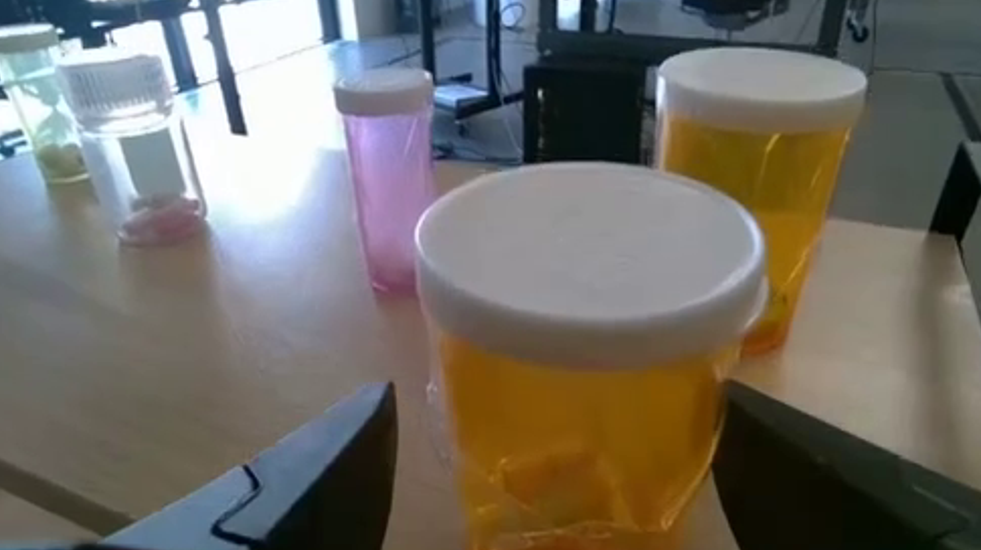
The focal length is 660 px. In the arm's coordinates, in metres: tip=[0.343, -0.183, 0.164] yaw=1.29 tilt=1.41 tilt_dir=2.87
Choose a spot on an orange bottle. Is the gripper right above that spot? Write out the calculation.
Orange bottle: pixel (589, 383)
Where the gripper would land: (562, 406)
Error right in the image ≈ 0.001 m
Error up in the image ≈ -0.025 m (measured in the arm's xy plane; from this camera angle, the point appears above the landing spot)
Image right, in the arm's axes = (cos(yaw), sin(yaw)) = (cos(1.29), sin(1.29)) = (0.277, 0.961)
Image up, in the arm's axes = (-sin(yaw), cos(yaw)) = (-0.961, 0.277)
Move = error right · image right + error up · image up = 0.001 · (0.277, 0.961) + (-0.025) · (-0.961, 0.277) = (0.024, -0.006) m
Target = tip + move = (0.343, -0.183) + (0.024, -0.006) = (0.367, -0.189) m
Distance to move = √(0.024² + (-0.006)²) = 0.025 m
Lined up (within 0.02 m)? 0.025 ≥ 0.02, so no
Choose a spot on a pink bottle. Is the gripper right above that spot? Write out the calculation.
Pink bottle: pixel (387, 174)
Where the gripper would land: (562, 406)
Error right in the image ≈ -0.040 m
Error up in the image ≈ 0.085 m
Image right, in the arm's axes = (cos(yaw), sin(yaw)) = (cos(1.29), sin(1.29)) = (0.277, 0.961)
Image up, in the arm's axes = (-sin(yaw), cos(yaw)) = (-0.961, 0.277)
Move = error right · image right + error up · image up = -0.040 · (0.277, 0.961) + 0.085 · (-0.961, 0.277) = (-0.093, -0.015) m
Target = tip + move = (0.343, -0.183) + (-0.093, -0.015) = (0.250, -0.198) m
Distance to move = √((-0.093)² + (-0.015)²) = 0.094 m
Lined up (within 0.02 m)? 0.094 ≥ 0.02, so no
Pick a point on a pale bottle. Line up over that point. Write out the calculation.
Pale bottle: pixel (138, 146)
Where the gripper would land: (562, 406)
Error right in the image ≈ -0.131 m
Error up in the image ≈ 0.129 m
Image right, in the arm's axes = (cos(yaw), sin(yaw)) = (cos(1.29), sin(1.29)) = (0.277, 0.961)
Image up, in the arm's axes = (-sin(yaw), cos(yaw)) = (-0.961, 0.277)
Move = error right · image right + error up · image up = -0.131 · (0.277, 0.961) + 0.129 · (-0.961, 0.277) = (-0.160, -0.090) m
Target = tip + move = (0.343, -0.183) + (-0.160, -0.090) = (0.183, -0.273) m
Distance to move = √((-0.160)² + (-0.090)²) = 0.184 m
Already lined up (within 0.02 m)? 0.184 ≥ 0.02, so no
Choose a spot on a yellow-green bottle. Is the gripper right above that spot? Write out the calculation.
Yellow-green bottle: pixel (25, 102)
Where the gripper would land: (562, 406)
Error right in the image ≈ -0.205 m
Error up in the image ≈ 0.185 m
Image right, in the arm's axes = (cos(yaw), sin(yaw)) = (cos(1.29), sin(1.29)) = (0.277, 0.961)
Image up, in the arm's axes = (-sin(yaw), cos(yaw)) = (-0.961, 0.277)
Move = error right · image right + error up · image up = -0.205 · (0.277, 0.961) + 0.185 · (-0.961, 0.277) = (-0.235, -0.146) m
Target = tip + move = (0.343, -0.183) + (-0.235, -0.146) = (0.108, -0.329) m
Distance to move = √((-0.235)² + (-0.146)²) = 0.277 m
Lined up (within 0.02 m)? 0.277 ≥ 0.02, so no
